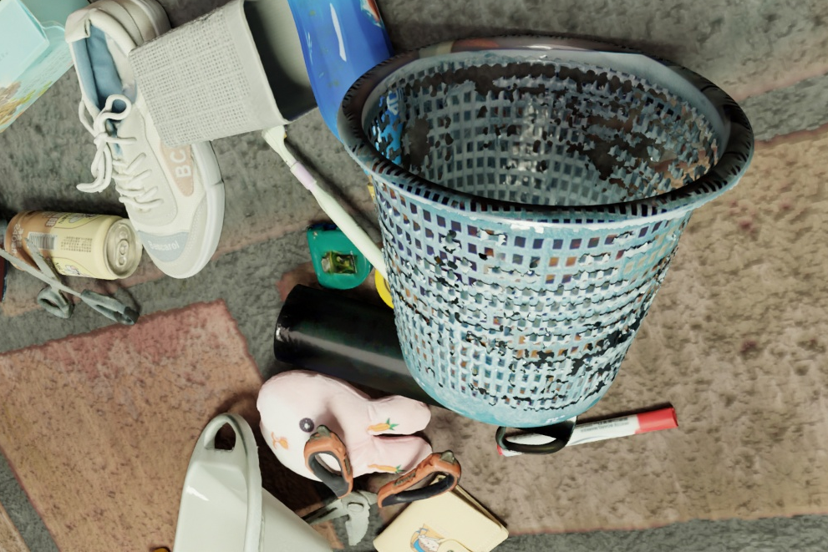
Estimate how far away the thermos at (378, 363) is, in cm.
62.1
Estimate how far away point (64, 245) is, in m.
0.681
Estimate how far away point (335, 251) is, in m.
0.621
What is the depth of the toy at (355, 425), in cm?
68.6
